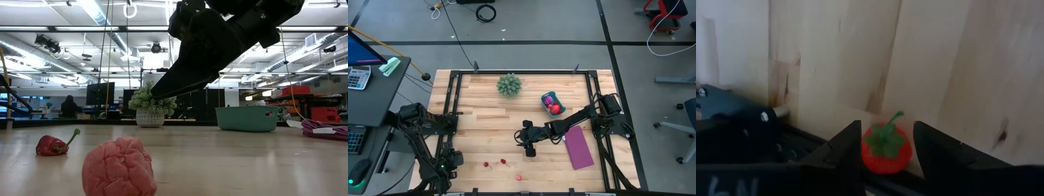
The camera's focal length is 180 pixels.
Query: How far does the hand have to reach forward to get level with the green stem at pixel [886, 149]? Use a full sentence.
Result: The axial distance from the jaws to the green stem at pixel [886, 149] is 1.7 cm.
Query: Verify: TCP axis passes within 1 cm of the green stem at pixel [886, 149]. Return a boolean.
Result: False
